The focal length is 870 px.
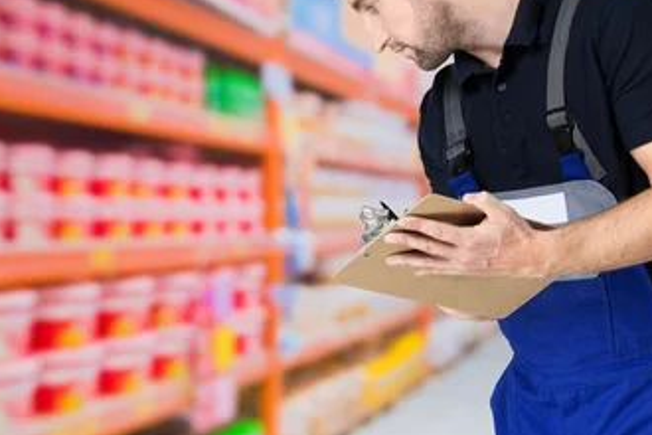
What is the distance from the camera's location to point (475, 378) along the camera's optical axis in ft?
21.5

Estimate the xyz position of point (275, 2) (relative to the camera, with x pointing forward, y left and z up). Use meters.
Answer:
(3.92, 0.23, 0.96)

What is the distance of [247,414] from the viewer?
4011 mm

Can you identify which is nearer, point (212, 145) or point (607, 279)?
point (607, 279)

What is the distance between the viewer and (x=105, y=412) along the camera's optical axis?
2698 mm

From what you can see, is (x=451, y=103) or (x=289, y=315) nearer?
(x=451, y=103)

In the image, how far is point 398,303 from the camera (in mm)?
5762

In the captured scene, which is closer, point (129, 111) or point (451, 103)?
point (451, 103)

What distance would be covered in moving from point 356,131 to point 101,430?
109 inches

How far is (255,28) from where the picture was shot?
378 cm

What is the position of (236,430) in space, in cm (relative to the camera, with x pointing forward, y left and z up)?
(363, 38, -89)

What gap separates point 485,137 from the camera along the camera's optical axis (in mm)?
1389

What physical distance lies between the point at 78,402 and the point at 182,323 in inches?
24.6

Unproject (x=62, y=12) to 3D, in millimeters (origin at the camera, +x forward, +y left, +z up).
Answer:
(2576, 781, 604)

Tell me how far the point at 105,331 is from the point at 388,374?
2.77 m

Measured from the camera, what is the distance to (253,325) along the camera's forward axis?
12.1ft

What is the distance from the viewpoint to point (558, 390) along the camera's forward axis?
1.33m

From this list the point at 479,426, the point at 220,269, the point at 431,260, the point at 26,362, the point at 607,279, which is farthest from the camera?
the point at 479,426

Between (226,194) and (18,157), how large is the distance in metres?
1.22

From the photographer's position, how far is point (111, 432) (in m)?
2.72

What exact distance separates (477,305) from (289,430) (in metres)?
2.85

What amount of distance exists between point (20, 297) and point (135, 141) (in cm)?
140

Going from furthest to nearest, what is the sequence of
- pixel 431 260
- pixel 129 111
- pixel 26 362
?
pixel 129 111 > pixel 26 362 > pixel 431 260
